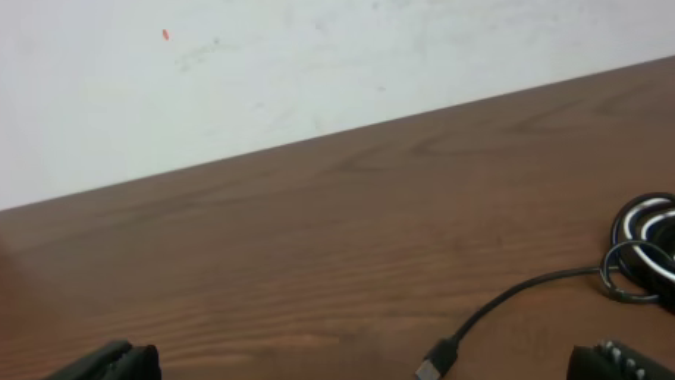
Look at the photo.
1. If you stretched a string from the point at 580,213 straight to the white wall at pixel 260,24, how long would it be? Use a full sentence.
Taking depth into account, the point at 580,213 and the white wall at pixel 260,24 are 0.394 meters apart.
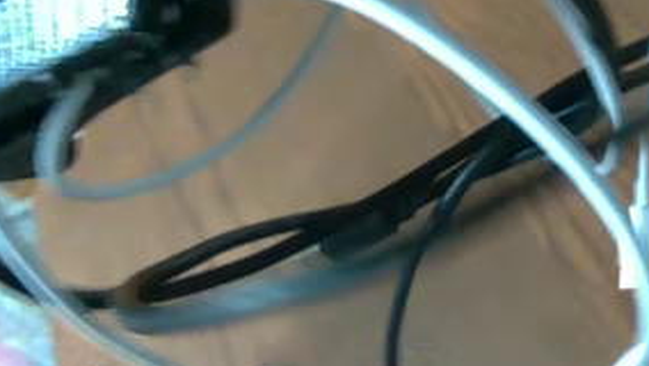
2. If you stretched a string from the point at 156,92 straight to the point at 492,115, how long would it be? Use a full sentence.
Taking depth into account, the point at 156,92 and the point at 492,115 are 0.477 meters apart.
